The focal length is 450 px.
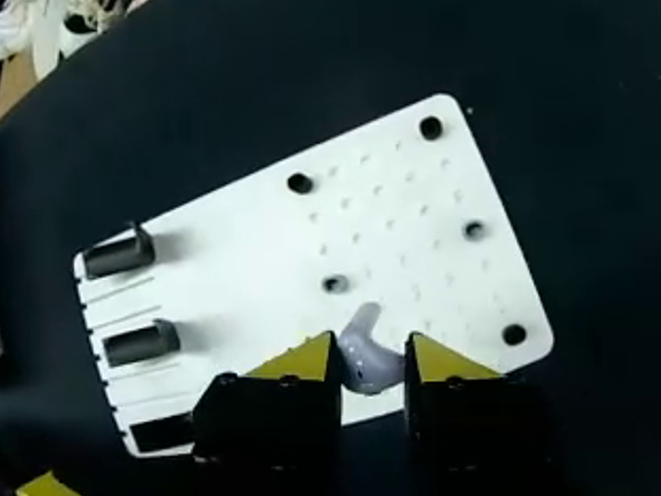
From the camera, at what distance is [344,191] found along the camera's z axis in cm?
25.1

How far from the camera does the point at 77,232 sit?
0.32m

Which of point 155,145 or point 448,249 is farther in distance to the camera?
point 155,145

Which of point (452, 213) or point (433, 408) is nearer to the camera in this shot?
point (433, 408)

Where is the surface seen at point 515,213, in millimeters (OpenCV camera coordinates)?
(102, -17, 231)

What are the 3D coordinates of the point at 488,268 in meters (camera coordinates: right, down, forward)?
(0.083, 0.012, 0.227)

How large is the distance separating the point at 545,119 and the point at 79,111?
0.36 m

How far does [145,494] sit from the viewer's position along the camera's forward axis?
0.30 meters

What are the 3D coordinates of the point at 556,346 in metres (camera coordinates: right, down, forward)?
(0.122, 0.059, 0.222)

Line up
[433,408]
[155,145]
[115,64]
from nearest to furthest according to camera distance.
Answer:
[433,408] → [155,145] → [115,64]

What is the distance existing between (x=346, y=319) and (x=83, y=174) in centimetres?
24.2

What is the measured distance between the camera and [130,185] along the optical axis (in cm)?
30.7

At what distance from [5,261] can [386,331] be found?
367 millimetres

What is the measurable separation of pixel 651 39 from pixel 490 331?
21.0cm

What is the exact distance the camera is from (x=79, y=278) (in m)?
0.32

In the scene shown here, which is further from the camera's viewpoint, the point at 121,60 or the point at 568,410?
the point at 121,60

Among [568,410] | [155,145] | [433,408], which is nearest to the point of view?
[433,408]

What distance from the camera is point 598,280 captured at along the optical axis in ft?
0.71

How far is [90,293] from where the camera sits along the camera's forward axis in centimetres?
30.4

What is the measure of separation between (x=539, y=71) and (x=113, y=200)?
1.014 ft

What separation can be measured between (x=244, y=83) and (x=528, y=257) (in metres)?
0.21

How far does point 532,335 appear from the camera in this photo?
0.22 metres

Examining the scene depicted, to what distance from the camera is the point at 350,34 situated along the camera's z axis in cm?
26.2
